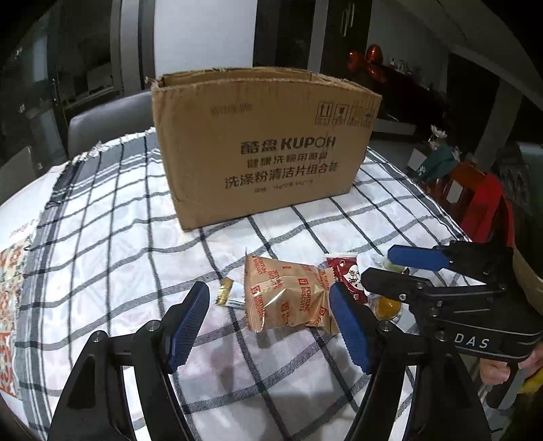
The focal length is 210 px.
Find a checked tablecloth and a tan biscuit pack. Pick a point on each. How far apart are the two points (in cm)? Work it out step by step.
Checked tablecloth: pixel (119, 221), depth ≈ 22.2 cm
Tan biscuit pack: pixel (285, 295), depth ≈ 13.7 cm
Gap across the image ≈ 21.5 cm
Depth gap = 22.2 − 13.7 = 8.5 cm
Total distance = √(gap across the image² + depth gap²) = √(21.5² + 8.5²) = 23.1 cm
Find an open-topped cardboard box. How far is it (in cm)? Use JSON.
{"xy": [265, 146], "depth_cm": 17.7}
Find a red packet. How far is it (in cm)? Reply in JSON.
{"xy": [346, 271], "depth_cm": 17.8}
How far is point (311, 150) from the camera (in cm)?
20.1
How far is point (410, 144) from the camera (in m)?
2.71
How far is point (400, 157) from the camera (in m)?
2.22
